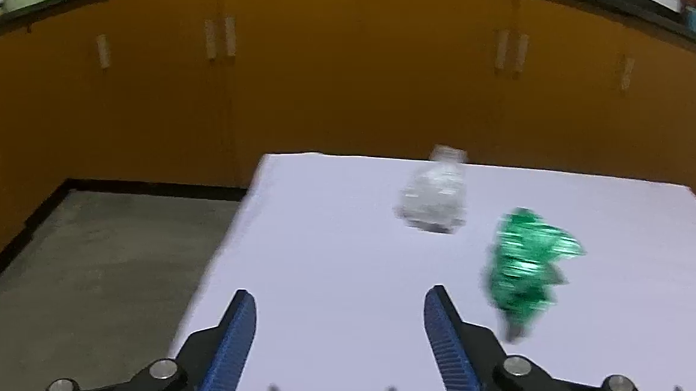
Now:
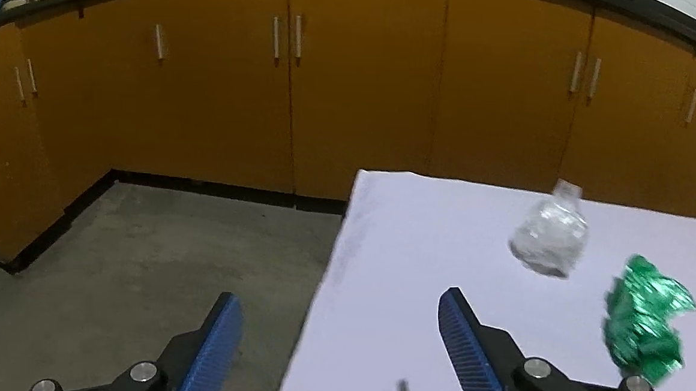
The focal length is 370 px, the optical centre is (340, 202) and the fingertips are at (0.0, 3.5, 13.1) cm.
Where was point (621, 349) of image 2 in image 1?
[497, 295]
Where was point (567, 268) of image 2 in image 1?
[448, 223]
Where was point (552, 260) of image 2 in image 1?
[433, 217]
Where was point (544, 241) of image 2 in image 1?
[423, 200]
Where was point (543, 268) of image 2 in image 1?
[425, 225]
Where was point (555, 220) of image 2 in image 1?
[430, 180]
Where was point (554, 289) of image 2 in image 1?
[434, 243]
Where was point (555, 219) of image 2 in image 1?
[431, 179]
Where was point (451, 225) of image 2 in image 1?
[341, 194]
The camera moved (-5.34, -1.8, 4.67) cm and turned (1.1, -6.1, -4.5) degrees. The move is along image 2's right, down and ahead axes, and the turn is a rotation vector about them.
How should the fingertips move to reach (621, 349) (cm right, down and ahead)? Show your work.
Match in image 1: (497, 295)
Lens distortion: too large to triangulate
Depth ≈ 17.4 cm
Right of the camera ≈ 18.3 cm
Down from the camera ≈ 9.6 cm
From the fingertips = (right, down, depth) − fingertips = (18.3, 9.6, 17.4) − (0.0, 3.5, 13.1) = (18.3, 6.1, 4.3) cm
Would the fingertips close on that exact spot? no
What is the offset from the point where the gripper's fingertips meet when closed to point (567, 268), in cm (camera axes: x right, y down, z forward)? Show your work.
Match in image 1: (448, 223)
Lens distortion: too large to triangulate
Depth ≈ 24.1 cm
Right of the camera ≈ 17.3 cm
Down from the camera ≈ 5.1 cm
From the fingertips = (right, down, depth) − fingertips = (17.3, 5.1, 24.1) − (0.0, 3.5, 13.1) = (17.3, 1.6, 11.0) cm
Would the fingertips close on that exact spot? no
